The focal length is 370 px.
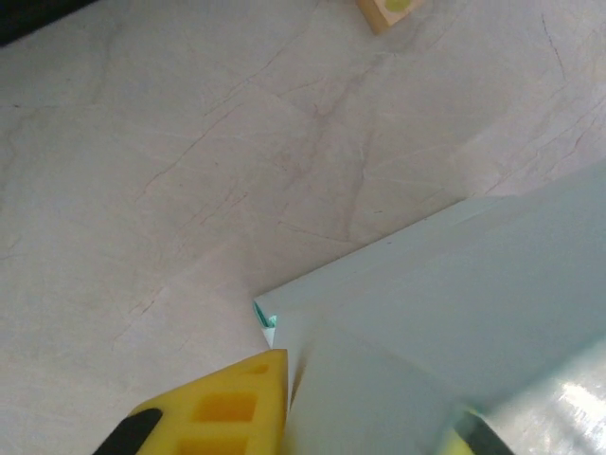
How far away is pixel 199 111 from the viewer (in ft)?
0.62

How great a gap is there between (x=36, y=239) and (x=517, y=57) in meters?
0.30

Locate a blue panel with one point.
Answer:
(454,313)

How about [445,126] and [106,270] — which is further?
[445,126]

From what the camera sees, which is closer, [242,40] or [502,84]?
[242,40]

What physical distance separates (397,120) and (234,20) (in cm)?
10.5

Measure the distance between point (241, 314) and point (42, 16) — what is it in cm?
16.8

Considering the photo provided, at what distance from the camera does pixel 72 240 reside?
0.18 m

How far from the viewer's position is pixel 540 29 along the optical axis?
0.24 meters

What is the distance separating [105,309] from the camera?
0.18m

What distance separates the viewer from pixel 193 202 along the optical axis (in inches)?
7.53

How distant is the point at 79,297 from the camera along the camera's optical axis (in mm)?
180

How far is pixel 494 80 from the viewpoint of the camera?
23.5cm

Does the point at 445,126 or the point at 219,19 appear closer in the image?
the point at 219,19

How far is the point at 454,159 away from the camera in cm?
23.2

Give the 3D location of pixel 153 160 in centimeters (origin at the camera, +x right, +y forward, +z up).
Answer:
(-7.2, 18.4, 3.4)

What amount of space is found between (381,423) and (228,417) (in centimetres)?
3.0

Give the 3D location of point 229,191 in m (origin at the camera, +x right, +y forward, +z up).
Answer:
(-0.036, 0.196, 0.019)
